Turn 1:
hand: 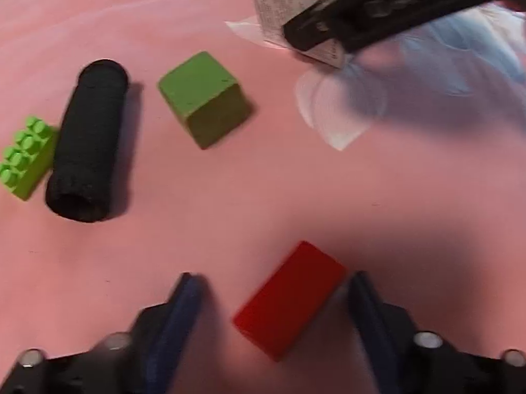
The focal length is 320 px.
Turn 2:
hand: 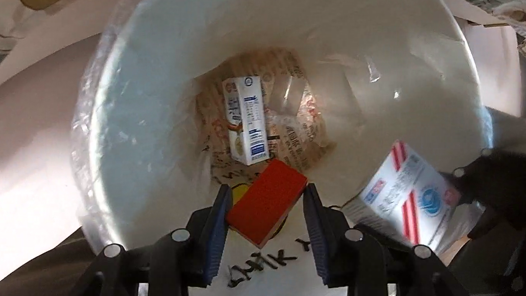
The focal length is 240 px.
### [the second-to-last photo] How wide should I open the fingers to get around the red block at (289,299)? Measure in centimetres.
2.0 centimeters.

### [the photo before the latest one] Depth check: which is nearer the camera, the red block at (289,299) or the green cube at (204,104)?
The red block.

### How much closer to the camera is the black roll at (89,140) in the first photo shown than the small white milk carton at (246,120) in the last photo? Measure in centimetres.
19.1 centimeters.

